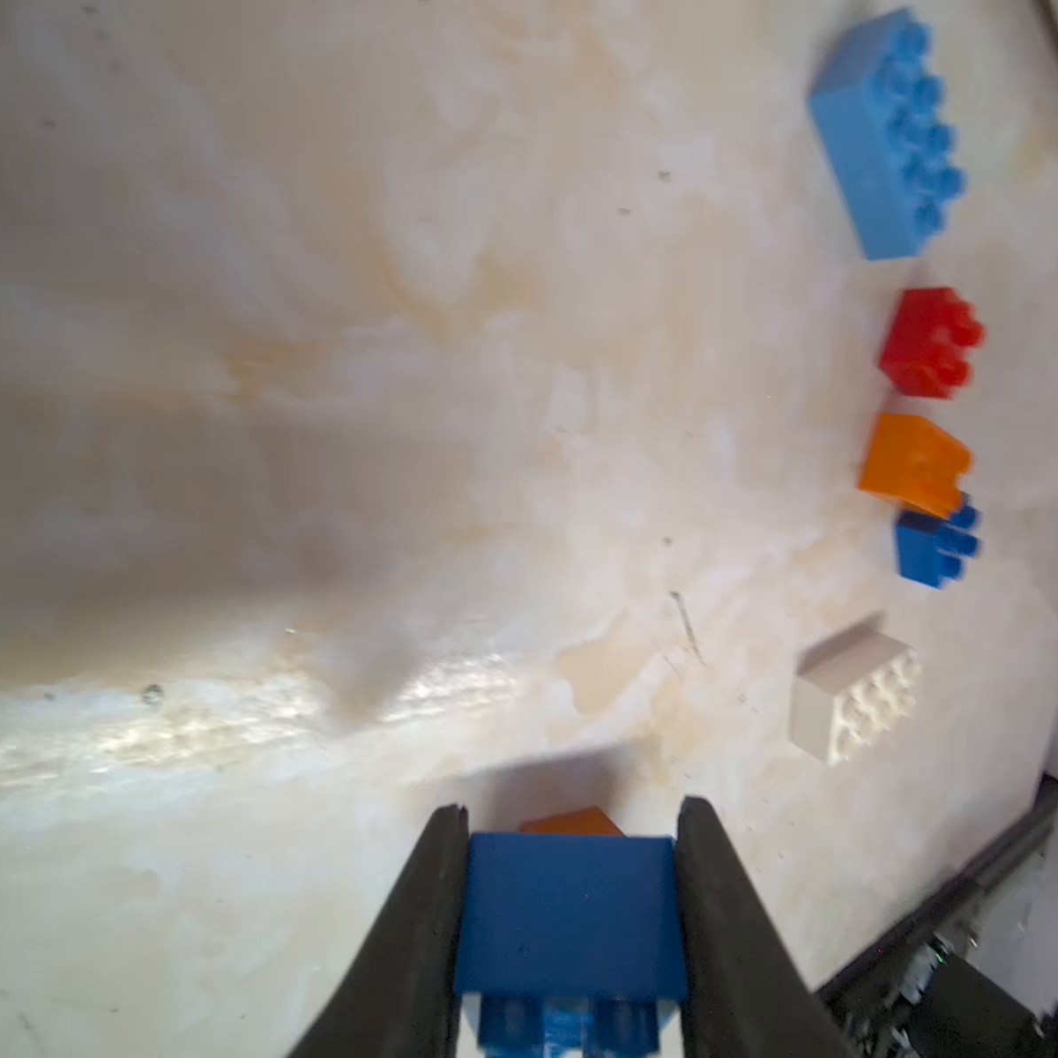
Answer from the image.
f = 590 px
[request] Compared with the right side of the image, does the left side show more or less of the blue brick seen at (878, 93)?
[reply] less
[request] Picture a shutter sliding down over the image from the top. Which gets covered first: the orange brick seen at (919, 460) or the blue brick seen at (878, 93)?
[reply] the blue brick
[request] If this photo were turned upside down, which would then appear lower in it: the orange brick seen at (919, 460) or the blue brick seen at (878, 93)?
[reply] the blue brick
